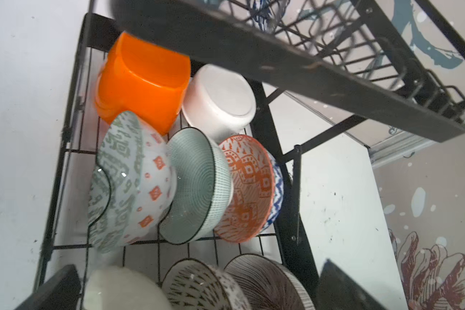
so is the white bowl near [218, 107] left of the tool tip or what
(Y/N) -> N
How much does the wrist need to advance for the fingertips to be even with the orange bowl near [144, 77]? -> around 7.8 in
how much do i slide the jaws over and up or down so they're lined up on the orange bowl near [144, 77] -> 2.2 in to the left, 0.9 in up
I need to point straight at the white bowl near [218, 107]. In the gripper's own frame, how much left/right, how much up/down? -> 1.2 in to the right, 1.1 in down
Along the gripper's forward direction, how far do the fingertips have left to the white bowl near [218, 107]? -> around 9.7 in
